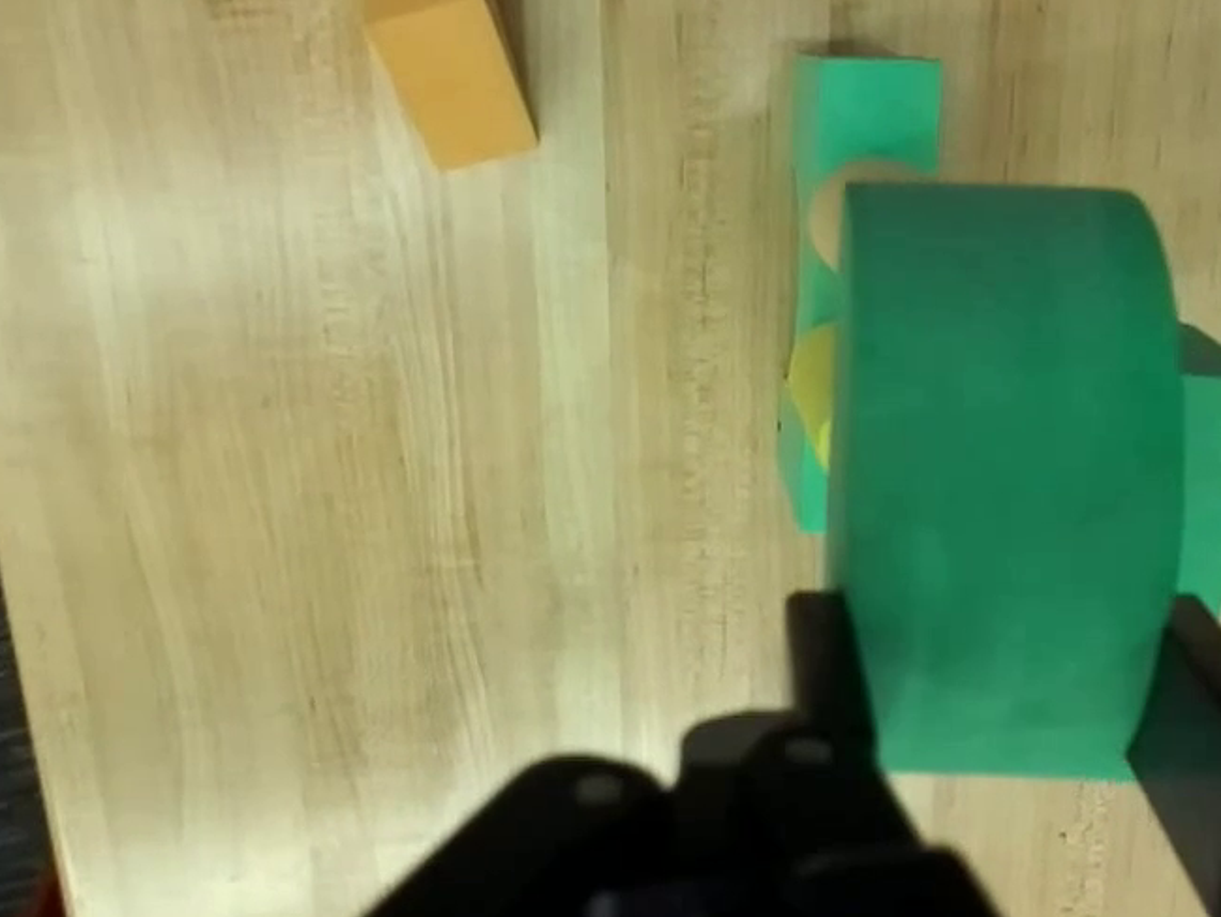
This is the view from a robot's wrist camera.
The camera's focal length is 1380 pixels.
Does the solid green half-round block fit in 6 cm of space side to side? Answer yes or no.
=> Yes.
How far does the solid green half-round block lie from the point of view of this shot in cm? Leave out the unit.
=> 16.1
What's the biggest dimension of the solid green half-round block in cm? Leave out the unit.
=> 7.4
